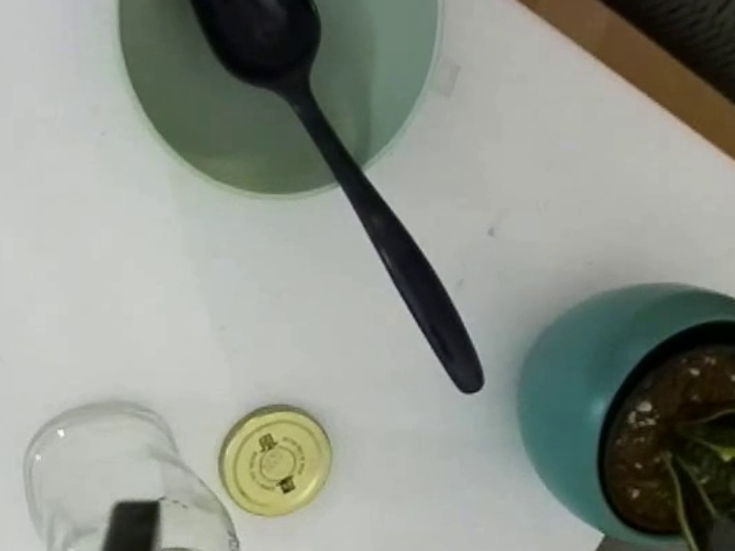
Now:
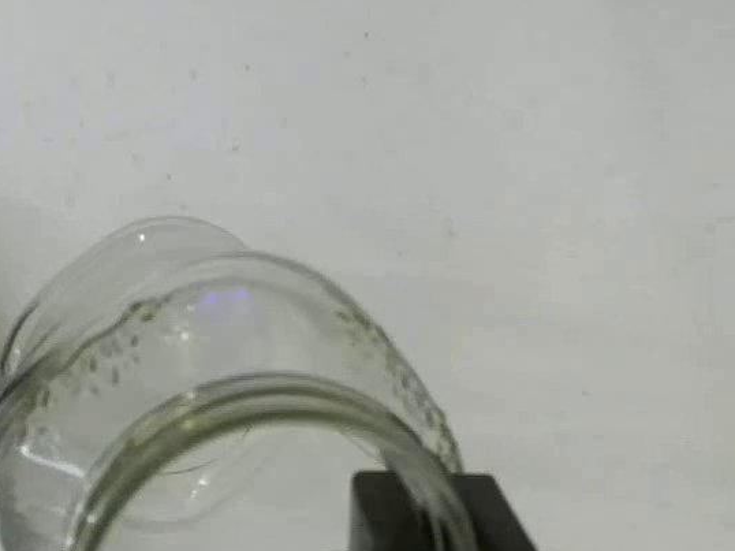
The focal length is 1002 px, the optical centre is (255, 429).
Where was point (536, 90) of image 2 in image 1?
[46, 271]
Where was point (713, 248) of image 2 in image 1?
[178, 356]
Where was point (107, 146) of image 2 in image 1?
out of view
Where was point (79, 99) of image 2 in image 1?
out of view
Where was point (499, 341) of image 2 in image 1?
[41, 422]
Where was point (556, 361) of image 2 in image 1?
[81, 431]
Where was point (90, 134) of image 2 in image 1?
out of view
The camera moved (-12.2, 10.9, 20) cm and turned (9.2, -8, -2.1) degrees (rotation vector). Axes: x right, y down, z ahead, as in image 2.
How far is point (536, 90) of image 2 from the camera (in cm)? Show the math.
Same point in image 1: (46, 271)
Lens distortion: small
With the camera's turn undone = (46, 271) rotated by (-9.2, 8, 2.1) degrees = (194, 430)
Parallax in x = 194 − 536 = -342 px
Pixels from centre = 194 − 255 = -61 px
Depth = (focal length × move right − pixels from centre × move ahead) / parallax = (1002 × (-12.2) − (-61) × 20) / (-342) = (-12224.4 − (-1220)) / (-342) = -11004.4 / (-342) = 32.2 cm
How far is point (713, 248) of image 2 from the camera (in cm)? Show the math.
Same point in image 1: (178, 356)
Lens distortion: small
With the camera's turn undone = (178, 356) rotated by (-9.2, 8, 2.1) degrees = (318, 517)
Parallax in x = 318 − 713 = -395 px
Pixels from centre = 318 − 255 = 63 px
Depth = (focal length × move right − pixels from centre × move ahead) / parallax = (1002 × (-12.2) − 63 × 20) / (-395) = (-12224.4 − 1260) / (-395) = -13484.4 / (-395) = 34.1 cm
